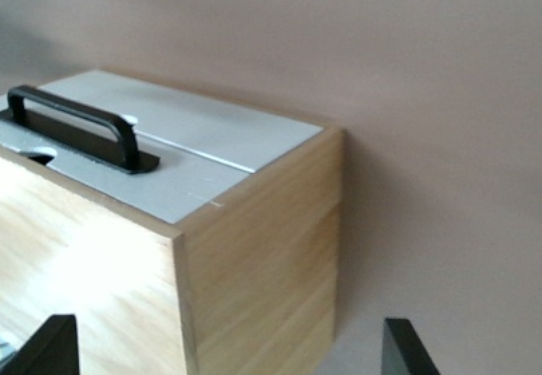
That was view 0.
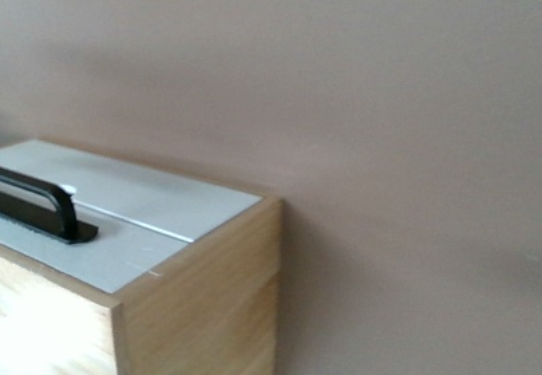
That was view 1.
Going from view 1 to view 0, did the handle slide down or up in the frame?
up

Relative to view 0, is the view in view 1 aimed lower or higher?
higher

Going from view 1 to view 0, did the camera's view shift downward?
yes

